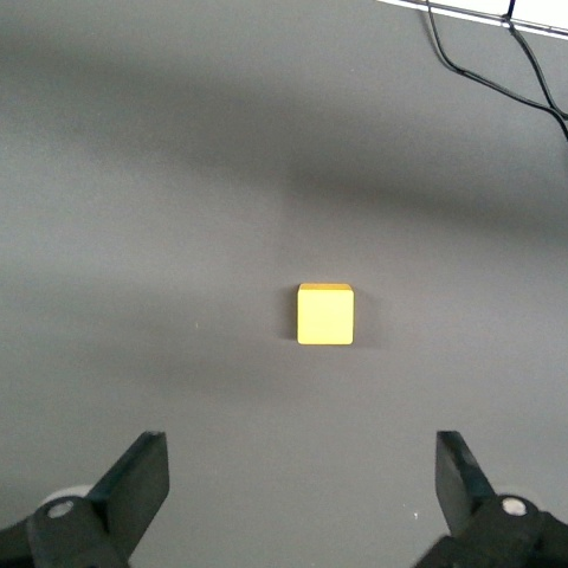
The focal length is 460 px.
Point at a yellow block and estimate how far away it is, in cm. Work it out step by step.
Position in the image: (326, 304)
Edges: (298, 314), (353, 314)
Apparent size = 353 − 298 = 55 px
Actual size ≈ 4.9 cm
Distance = focal length × actual size ÷ apparent size = 460 × 4.9 ÷ 55 = 41.0 cm
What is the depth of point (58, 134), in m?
0.441
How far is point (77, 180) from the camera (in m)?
0.446
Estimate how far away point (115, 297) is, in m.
0.459
